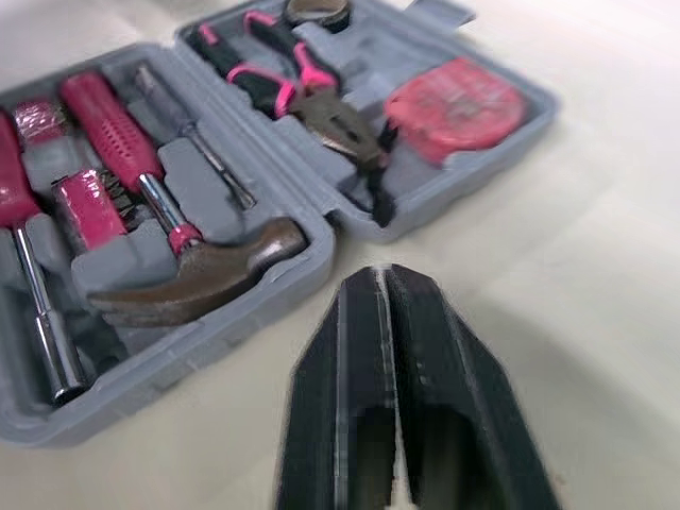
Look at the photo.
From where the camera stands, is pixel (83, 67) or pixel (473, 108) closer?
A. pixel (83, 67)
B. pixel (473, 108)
B. pixel (473, 108)
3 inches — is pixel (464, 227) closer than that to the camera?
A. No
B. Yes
A. No
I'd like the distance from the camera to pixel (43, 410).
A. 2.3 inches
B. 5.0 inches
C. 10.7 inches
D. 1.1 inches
B. 5.0 inches
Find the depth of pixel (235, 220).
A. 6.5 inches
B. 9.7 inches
A. 6.5 inches
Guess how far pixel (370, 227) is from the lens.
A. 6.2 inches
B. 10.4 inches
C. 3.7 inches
A. 6.2 inches
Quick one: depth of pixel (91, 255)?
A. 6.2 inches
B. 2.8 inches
A. 6.2 inches
